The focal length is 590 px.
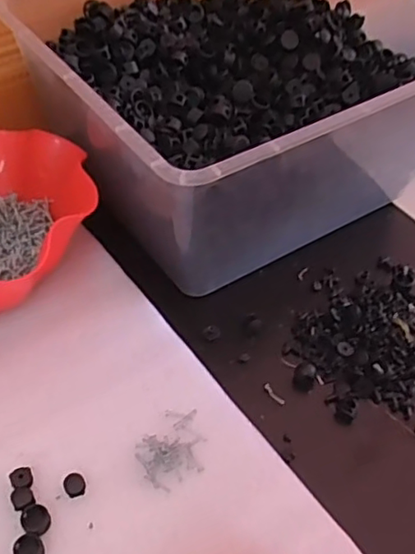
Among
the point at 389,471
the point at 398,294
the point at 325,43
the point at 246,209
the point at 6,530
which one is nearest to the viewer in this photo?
the point at 6,530

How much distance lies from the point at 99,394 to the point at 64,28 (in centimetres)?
34.6

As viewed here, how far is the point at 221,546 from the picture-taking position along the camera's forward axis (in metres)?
0.330

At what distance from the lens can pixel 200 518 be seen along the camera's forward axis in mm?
342

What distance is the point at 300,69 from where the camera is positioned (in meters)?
0.539

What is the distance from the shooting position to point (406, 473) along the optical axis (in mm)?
381

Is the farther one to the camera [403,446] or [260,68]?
[260,68]

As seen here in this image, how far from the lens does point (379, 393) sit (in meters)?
0.418

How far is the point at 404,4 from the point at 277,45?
0.361ft

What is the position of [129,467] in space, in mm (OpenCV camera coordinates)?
(-50, 122, 366)

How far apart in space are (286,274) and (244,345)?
0.088 meters

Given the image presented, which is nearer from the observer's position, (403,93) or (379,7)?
(403,93)

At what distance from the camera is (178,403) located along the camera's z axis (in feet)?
1.301

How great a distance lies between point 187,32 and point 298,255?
229 millimetres

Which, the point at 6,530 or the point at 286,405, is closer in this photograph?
the point at 6,530

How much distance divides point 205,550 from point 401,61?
43.2cm

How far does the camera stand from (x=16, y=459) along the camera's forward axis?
0.369 m

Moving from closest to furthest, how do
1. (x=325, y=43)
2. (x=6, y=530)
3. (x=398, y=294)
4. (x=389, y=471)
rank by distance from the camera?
1. (x=6, y=530)
2. (x=389, y=471)
3. (x=398, y=294)
4. (x=325, y=43)

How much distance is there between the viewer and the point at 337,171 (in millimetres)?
473

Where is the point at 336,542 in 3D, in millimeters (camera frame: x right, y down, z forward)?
(76, 156, 334)

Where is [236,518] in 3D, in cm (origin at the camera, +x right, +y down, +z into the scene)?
(1.7, 14.5, 34.2)

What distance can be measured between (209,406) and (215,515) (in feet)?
0.250

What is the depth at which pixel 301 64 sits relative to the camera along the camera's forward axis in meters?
0.540
